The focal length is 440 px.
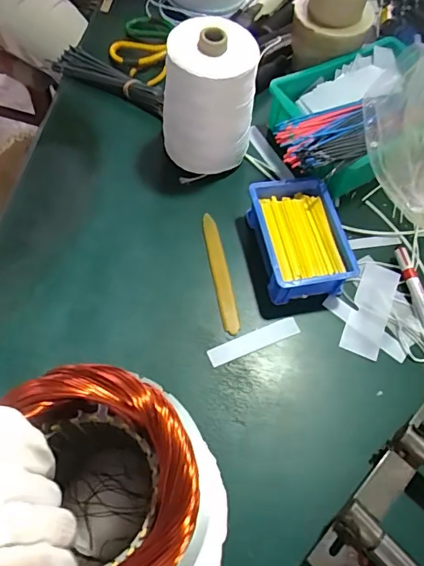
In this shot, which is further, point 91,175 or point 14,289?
point 91,175

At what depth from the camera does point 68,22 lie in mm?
988

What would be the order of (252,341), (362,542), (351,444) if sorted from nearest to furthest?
(362,542) → (351,444) → (252,341)

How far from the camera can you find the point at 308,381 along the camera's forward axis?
0.484 m

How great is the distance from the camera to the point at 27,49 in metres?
0.986

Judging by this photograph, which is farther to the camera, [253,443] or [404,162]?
[404,162]

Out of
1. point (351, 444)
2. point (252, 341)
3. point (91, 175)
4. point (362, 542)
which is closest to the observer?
point (362, 542)

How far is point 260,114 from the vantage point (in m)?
0.651

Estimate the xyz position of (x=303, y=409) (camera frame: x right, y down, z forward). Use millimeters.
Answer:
(97, 134, 470)

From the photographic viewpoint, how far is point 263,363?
0.493m

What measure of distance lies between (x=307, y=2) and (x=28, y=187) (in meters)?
0.463

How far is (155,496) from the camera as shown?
0.282m

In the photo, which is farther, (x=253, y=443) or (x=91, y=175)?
(x=91, y=175)

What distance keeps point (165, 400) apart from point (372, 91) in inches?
21.89

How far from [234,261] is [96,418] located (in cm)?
30.3

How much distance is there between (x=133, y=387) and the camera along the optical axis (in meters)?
0.279

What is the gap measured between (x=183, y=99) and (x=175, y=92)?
1.2 centimetres

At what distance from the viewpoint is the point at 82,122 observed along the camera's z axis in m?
0.632

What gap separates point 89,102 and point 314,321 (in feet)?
1.487

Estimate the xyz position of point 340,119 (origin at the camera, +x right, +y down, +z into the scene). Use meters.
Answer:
(0.163, -0.206, 0.553)

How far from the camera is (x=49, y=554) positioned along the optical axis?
8.75 inches

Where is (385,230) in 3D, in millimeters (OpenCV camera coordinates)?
(230, -70, 582)

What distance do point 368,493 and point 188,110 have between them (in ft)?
1.486
